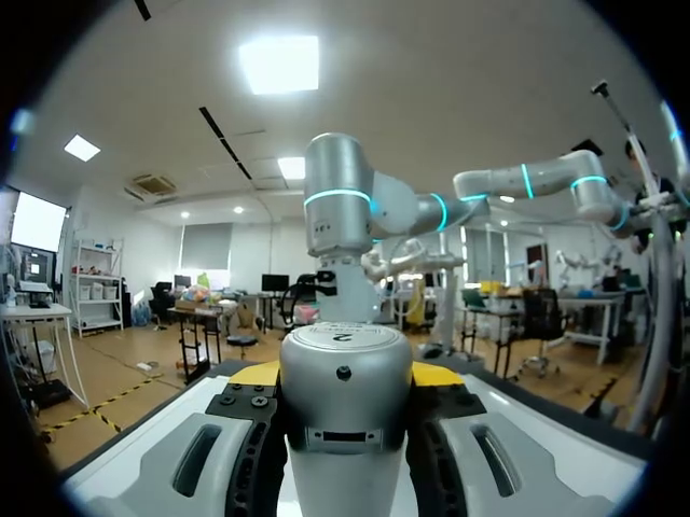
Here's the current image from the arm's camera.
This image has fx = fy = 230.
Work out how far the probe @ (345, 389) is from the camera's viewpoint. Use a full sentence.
The probe @ (345, 389) sits 0.067 meters from the camera.

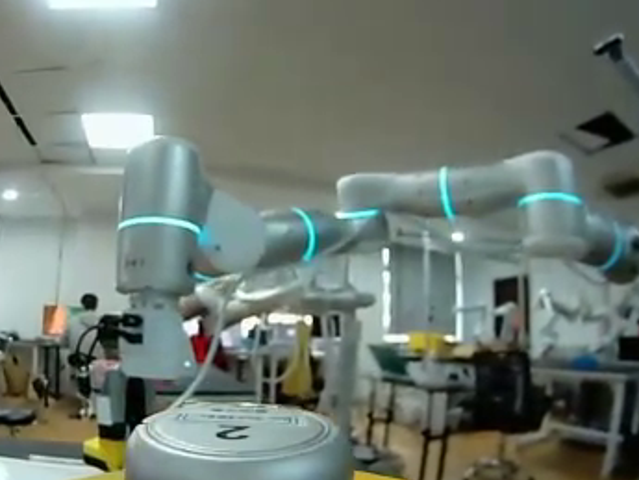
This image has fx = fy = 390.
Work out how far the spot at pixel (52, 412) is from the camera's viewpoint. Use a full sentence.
The spot at pixel (52, 412) sits 3.079 meters from the camera.

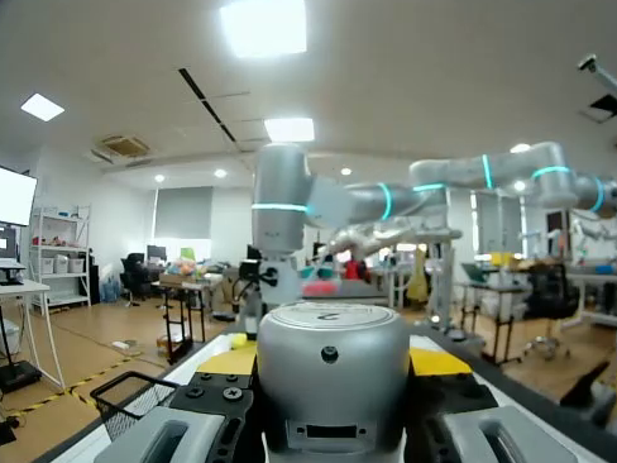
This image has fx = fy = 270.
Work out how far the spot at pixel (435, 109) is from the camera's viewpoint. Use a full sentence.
The spot at pixel (435, 109) sits 2.614 meters from the camera.

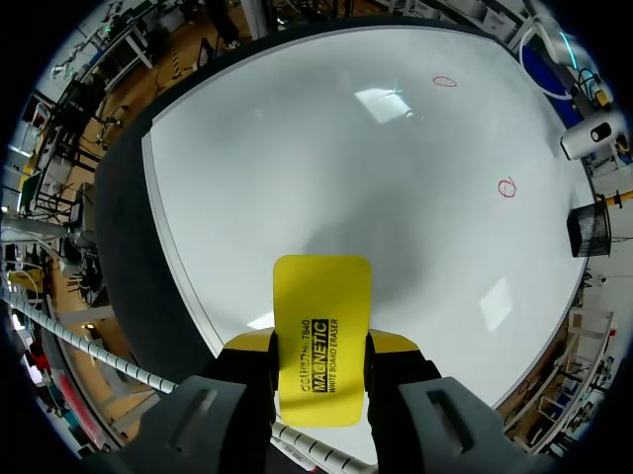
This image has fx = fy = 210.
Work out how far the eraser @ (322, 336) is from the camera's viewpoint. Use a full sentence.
The eraser @ (322, 336) sits 0.088 meters from the camera.

